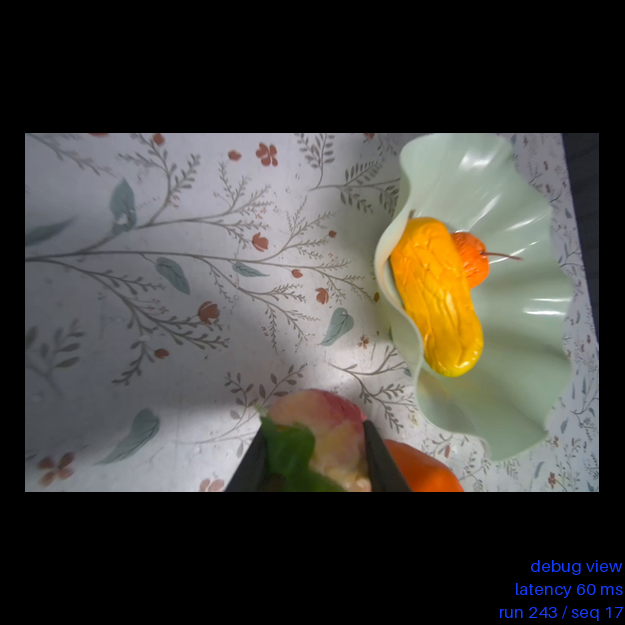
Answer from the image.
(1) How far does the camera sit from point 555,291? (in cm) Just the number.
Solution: 21.6
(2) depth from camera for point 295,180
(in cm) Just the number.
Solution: 16.9
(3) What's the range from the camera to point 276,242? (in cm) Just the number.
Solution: 15.9
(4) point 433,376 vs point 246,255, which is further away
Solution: point 433,376
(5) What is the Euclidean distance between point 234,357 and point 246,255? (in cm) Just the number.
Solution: 6.1
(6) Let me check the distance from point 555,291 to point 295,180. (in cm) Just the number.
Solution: 25.8
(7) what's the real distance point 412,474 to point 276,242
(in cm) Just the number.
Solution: 15.2
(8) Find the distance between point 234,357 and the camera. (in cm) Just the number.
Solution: 14.2
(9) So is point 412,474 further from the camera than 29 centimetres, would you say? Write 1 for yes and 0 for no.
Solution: 0
